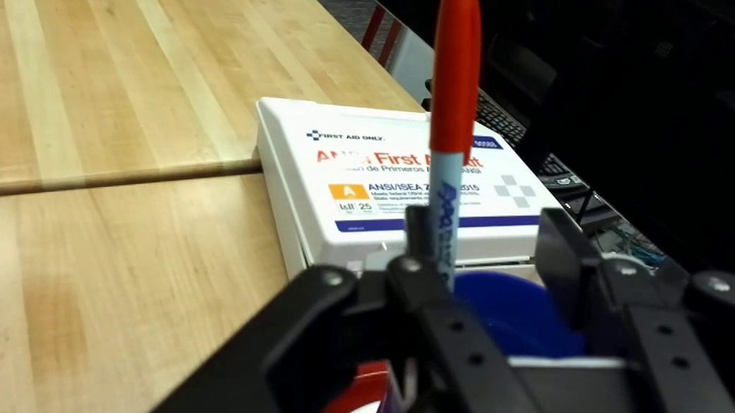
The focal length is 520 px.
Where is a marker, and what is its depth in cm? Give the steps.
Pixel: (456, 92)
Edges: (430, 122), (473, 126)
Size in the image = √((473 - 430)² + (126 - 122)²) = 43 px
Real size ≈ 1.3 cm
Depth = focal length × real size / size in the image = 520 × 1.3 / 43 = 15.7 cm
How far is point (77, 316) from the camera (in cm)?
30.0
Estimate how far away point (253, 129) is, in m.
0.50
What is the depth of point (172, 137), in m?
0.45
